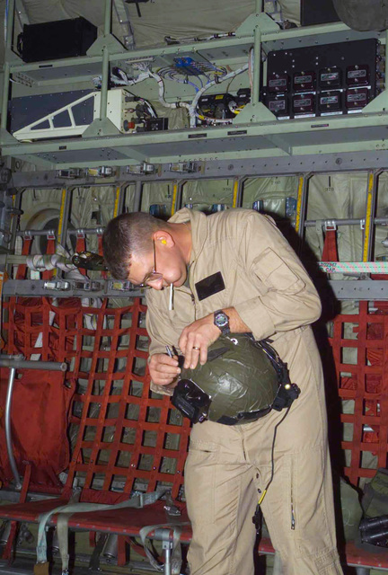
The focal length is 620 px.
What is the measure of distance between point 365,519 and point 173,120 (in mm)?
4313

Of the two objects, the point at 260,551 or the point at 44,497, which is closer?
the point at 260,551

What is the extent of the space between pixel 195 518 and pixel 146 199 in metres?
4.22

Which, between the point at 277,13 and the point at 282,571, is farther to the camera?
the point at 277,13

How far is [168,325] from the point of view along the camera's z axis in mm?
3281

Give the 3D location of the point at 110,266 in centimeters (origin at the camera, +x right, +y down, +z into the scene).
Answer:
(-39, -10, 293)

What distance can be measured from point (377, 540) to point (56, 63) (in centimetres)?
521

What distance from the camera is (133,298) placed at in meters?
6.16

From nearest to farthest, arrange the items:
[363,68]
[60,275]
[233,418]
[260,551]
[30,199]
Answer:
[233,418] → [260,551] → [363,68] → [60,275] → [30,199]

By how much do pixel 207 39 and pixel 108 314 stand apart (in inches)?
106

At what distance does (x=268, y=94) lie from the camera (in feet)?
17.9

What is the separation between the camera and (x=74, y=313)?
6.14 m

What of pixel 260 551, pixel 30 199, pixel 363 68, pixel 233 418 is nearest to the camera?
pixel 233 418

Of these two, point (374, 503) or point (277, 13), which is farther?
point (277, 13)

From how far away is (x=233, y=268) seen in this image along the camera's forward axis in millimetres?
3004

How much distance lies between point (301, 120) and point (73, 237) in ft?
9.77

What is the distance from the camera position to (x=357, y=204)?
582 centimetres

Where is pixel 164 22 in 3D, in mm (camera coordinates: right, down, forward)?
(-301, -2733, 6422)

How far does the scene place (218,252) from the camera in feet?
9.84

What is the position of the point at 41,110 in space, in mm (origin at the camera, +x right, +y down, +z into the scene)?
(-1572, -1831, 6438)

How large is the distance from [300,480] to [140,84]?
508cm

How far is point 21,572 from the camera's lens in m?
4.64

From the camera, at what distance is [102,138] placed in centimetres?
577
